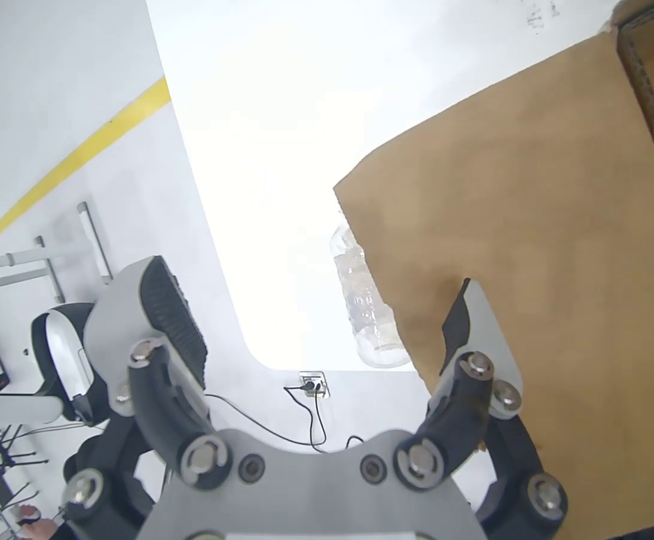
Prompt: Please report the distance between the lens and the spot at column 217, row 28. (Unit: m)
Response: It's about 0.293 metres away.

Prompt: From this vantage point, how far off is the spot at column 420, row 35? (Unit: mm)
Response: The spot at column 420, row 35 sits about 233 millimetres away.

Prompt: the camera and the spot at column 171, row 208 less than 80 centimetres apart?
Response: No.

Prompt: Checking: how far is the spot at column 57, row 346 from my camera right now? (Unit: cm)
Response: Depth: 139.9 centimetres.

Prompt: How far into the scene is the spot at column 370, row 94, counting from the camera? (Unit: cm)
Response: The camera is 26.1 centimetres from the spot at column 370, row 94.

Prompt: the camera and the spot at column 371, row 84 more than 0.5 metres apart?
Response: No.

